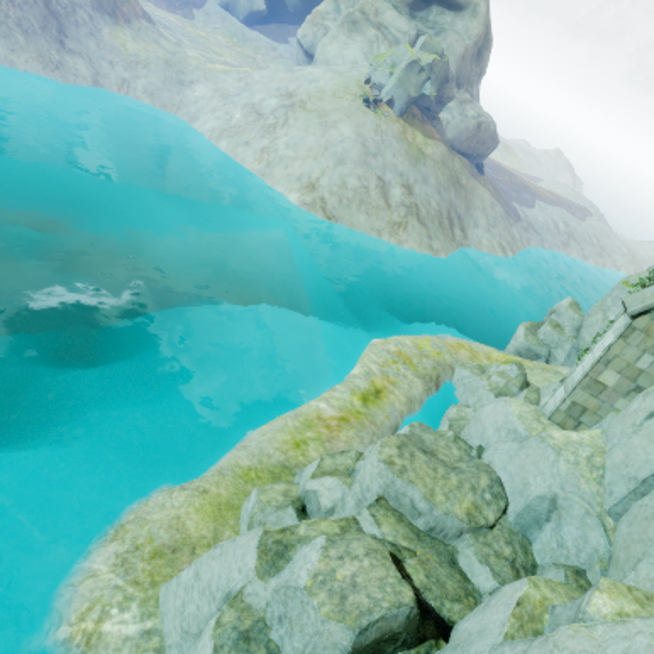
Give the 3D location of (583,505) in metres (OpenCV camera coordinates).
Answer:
(5.52, 3.83, 11.16)

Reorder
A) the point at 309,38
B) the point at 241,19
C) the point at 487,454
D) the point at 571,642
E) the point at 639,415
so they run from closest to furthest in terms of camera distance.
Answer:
1. the point at 571,642
2. the point at 639,415
3. the point at 487,454
4. the point at 309,38
5. the point at 241,19

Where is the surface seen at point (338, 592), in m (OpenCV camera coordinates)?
(0.20, 4.23, 8.51)

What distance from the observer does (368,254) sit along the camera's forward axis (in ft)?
120

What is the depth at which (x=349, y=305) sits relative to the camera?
33771 mm

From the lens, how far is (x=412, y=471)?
11.5 metres

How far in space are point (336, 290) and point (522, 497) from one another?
76.5 ft

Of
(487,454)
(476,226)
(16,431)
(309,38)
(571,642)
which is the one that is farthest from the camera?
(309,38)

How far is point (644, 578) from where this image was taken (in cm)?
891

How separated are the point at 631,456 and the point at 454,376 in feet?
47.2

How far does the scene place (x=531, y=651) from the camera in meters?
6.60

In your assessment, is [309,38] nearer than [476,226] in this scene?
No

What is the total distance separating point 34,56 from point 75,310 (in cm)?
1916

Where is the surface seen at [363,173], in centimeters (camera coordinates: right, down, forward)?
(268, -1063, 3798)

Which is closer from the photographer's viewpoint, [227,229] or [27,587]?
[27,587]

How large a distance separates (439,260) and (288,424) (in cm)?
2530

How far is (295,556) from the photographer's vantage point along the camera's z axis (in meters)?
9.38

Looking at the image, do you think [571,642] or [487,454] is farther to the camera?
[487,454]

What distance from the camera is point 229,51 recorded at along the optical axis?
54848mm

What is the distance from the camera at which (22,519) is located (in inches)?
500

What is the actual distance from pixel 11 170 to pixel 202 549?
1019 inches

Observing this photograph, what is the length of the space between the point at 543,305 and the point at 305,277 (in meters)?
23.4

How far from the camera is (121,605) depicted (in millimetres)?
11248
